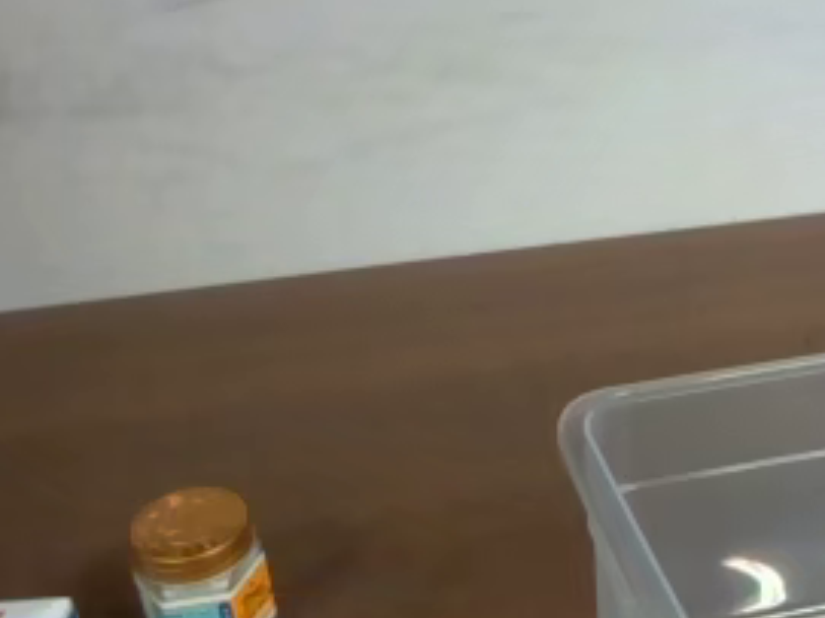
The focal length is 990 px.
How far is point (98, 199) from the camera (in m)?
0.584
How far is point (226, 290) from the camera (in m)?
0.612
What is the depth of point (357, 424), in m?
0.467
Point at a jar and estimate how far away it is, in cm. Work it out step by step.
Location: (202, 576)
Opposite edges: (141, 594), (264, 558)
Size in the image = sqrt((264 - 141)^2 + (594 - 558)^2) = 128 px
Real size ≈ 4.1 cm
Distance from the camera = focal length * real size / size in the image = 990 * 4.1 / 128 = 31.7 cm
